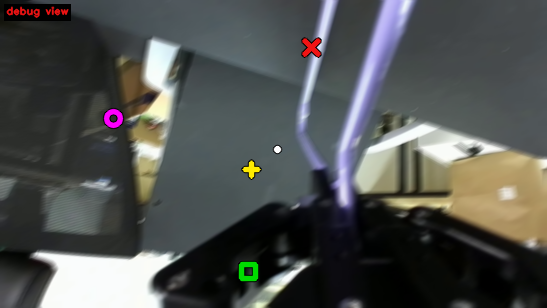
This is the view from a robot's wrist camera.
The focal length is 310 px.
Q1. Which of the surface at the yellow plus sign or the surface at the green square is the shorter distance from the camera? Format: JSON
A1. {"estimate": "surface at the green square"}

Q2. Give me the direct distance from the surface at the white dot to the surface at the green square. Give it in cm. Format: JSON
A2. {"estimate_cm": 56.4}

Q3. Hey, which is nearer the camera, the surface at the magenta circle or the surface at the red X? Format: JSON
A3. {"estimate": "surface at the red X"}

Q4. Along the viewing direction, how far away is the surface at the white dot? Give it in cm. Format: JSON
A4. {"estimate_cm": 66.4}

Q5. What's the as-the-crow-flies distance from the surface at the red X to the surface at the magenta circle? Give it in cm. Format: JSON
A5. {"estimate_cm": 46.1}

